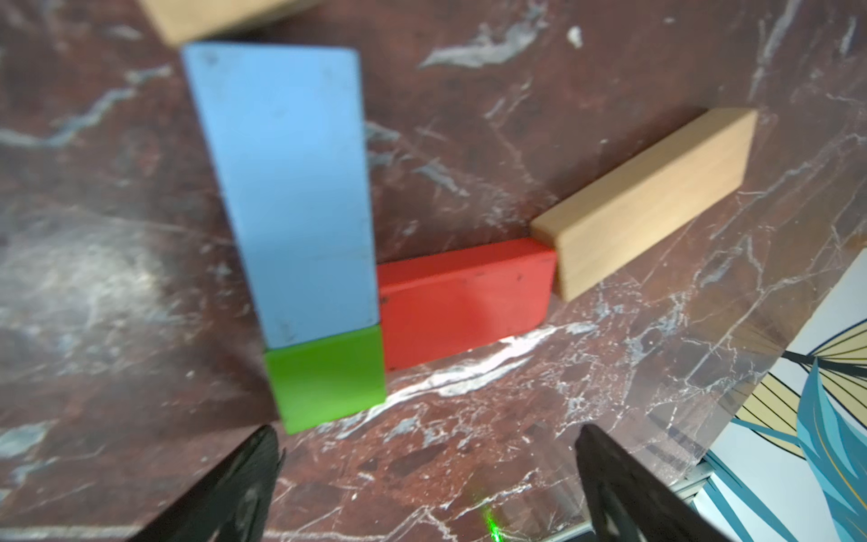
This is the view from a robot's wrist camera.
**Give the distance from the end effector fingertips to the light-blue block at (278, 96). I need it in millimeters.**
Around 93 mm to the light-blue block at (278, 96).

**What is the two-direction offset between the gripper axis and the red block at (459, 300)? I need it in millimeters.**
It's 9 mm right and 37 mm up in the gripper's frame.

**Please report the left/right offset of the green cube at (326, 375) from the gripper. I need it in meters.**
0.028 m left, roughly.

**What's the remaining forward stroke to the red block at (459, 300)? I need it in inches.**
Estimated 0.7 in.

